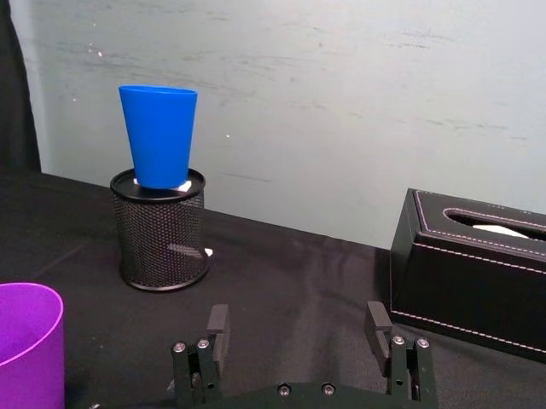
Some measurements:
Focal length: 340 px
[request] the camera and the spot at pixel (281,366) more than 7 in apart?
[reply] yes
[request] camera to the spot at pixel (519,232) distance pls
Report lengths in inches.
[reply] about 12.8 in
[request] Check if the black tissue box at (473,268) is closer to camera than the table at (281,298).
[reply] yes
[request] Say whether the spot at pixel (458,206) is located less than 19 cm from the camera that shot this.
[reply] no
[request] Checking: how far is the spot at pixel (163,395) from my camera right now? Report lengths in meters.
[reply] about 0.220 m
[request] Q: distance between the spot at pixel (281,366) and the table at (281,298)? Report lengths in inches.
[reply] about 3.1 in
